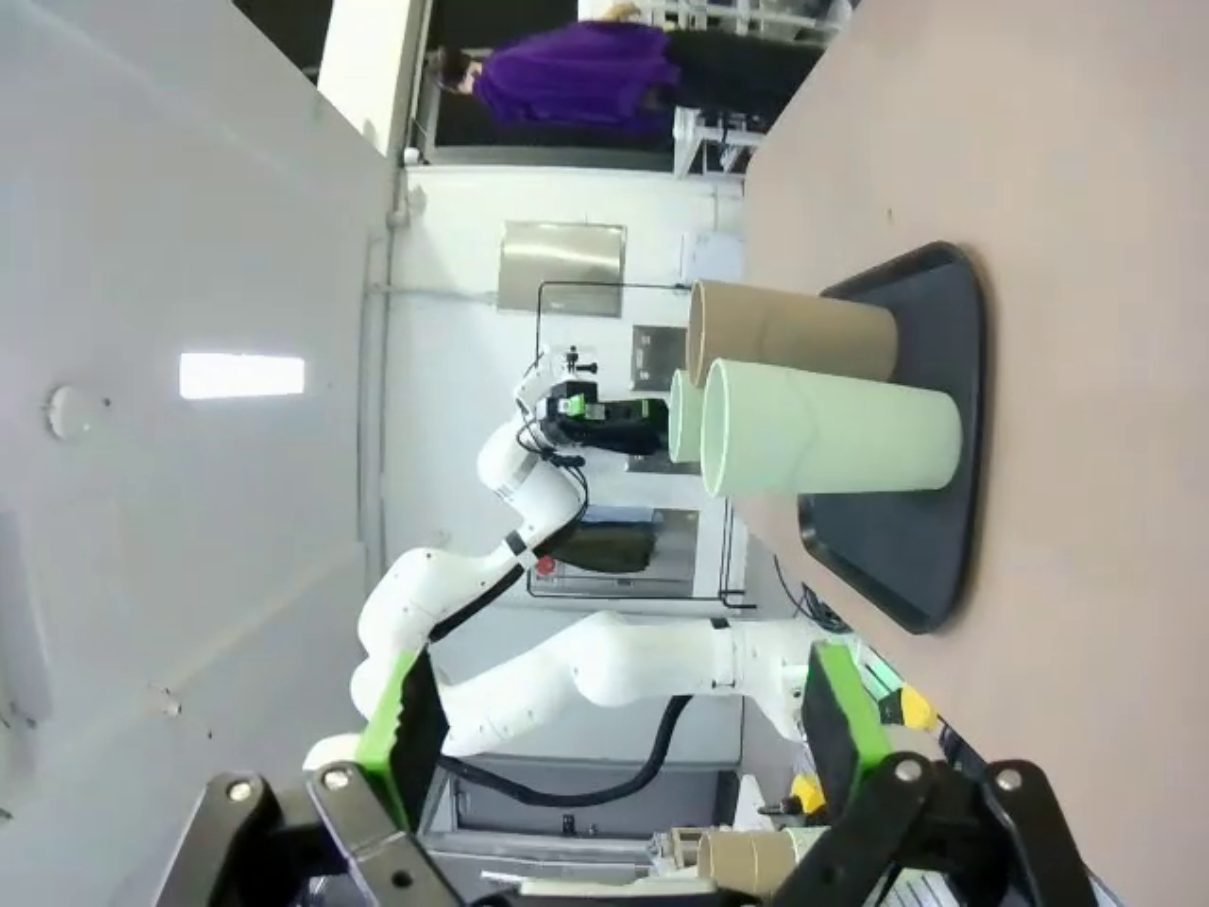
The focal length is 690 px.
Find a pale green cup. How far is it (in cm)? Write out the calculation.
Pixel: (783, 429)
Edge pixels: (831, 376), (831, 492)
Span in the image = 492 - 376 = 116 px
Actual span: about 7.0 cm
Distance = focal length * actual span / span in the image = 690 * 7.0 / 116 = 41.6 cm
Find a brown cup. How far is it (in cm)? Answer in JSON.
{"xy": [741, 322], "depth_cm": 48.0}
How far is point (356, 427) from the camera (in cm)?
408.8
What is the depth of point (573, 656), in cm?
92.5
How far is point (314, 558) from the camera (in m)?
3.456
